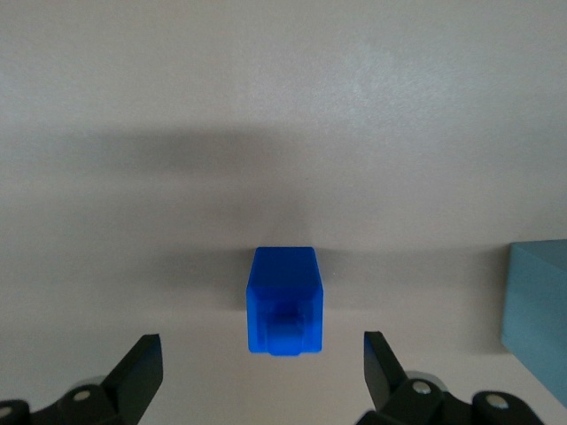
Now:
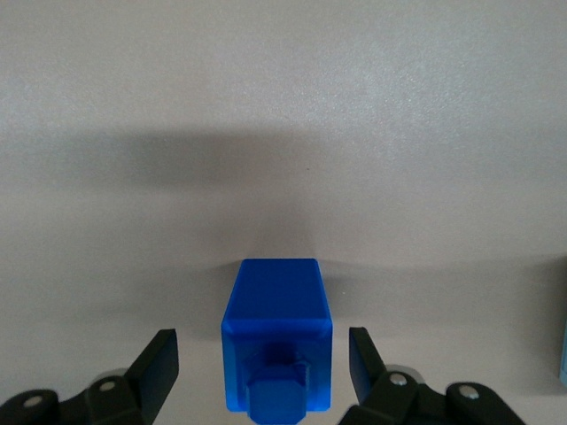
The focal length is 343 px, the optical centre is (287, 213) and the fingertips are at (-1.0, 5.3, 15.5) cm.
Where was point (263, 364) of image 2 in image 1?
[276, 316]
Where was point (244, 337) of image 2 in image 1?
[263, 297]
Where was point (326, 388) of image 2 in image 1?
[318, 334]
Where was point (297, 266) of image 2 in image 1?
[298, 252]
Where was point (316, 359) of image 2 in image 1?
[311, 314]
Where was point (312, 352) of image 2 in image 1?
[308, 308]
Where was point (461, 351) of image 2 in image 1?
[423, 319]
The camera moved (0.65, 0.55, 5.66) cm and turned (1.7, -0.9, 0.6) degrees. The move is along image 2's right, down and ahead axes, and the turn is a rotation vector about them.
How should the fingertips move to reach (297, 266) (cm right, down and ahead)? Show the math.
Match in image 1: (298, 252)
Lens distortion: small
With the camera's turn undone = (298, 252) rotated by (-1.7, 0.9, -0.6) degrees = (304, 262)
Disparity in x = 304 - 297 = 7 px, too small to triangulate
Depth by eye ~ 19.3 cm
Right of the camera = (x - centre x) * depth / focal length = (297 - 287) * 19.3 / 343 = 0.6 cm
Down from the camera = (y - centre y) * depth / focal length = (266 - 213) * 19.3 / 343 = 3.0 cm
From the fingertips = (right, down, depth) - fingertips = (0.6, 3.0, 19.3) - (-1.0, 5.3, 15.5) = (1.6, -2.3, 3.8) cm
Between the fingers? no
